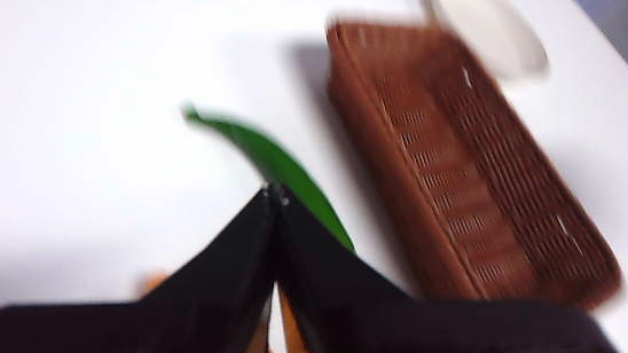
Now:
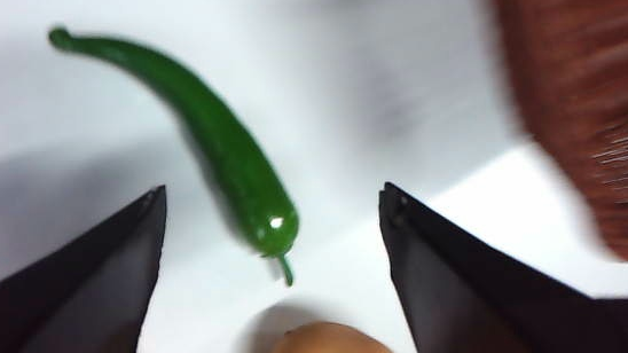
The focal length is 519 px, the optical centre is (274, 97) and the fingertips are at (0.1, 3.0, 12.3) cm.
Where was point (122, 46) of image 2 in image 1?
[239, 129]
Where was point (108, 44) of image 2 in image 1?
[228, 126]
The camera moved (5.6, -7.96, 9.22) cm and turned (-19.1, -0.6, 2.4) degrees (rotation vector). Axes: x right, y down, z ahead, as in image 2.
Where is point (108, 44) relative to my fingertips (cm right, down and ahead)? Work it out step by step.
Match in image 1: (228, 126)
Lens distortion: small
Without the rotation = (228, 126) rotated by (19.1, 0.6, -2.4) degrees = (229, -49)
Disparity in x = 229 − 108 = 121 px
Pixels from centre = 229 − 274 = -45 px
Depth = (focal length × move right − pixels from centre × move ahead) / disparity = (519 × 5.6 − (-45) × 9.22) / 121 = (2906.4 − (-414.9)) / 121 = 3321.3 / 121 = 27.4 cm
Right of the camera = (x − centre x) × depth / focal length = (108 − 274) × 27.4 / 519 = -8.8 cm
Down from the camera = (y − centre y) × depth / focal length = (44 − 97) × 27.4 / 519 = -2.8 cm
From the fingertips = (right, down, depth) − fingertips = (-8.8, -2.8, 27.4) − (0.1, 3.0, 12.3) = (-8.9, -5.8, 15.1) cm
Is that point where the fingertips would close? no
